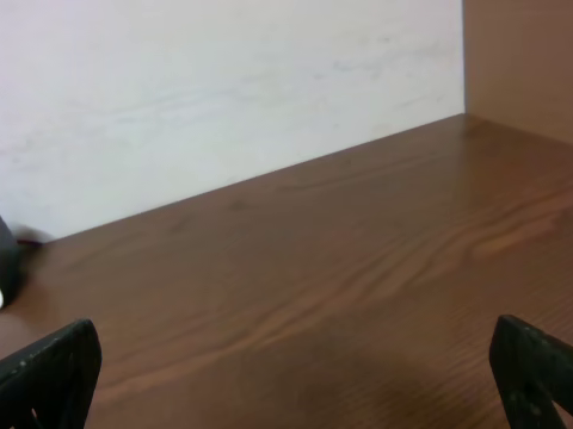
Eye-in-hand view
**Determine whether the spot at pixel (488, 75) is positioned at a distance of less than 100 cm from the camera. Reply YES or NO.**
YES.

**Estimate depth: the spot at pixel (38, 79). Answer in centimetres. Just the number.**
48.1

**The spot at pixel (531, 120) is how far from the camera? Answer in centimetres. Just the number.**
55.6

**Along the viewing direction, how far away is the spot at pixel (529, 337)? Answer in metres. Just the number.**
0.082

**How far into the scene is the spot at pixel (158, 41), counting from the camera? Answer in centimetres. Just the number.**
50.0

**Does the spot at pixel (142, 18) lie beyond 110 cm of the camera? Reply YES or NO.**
NO.

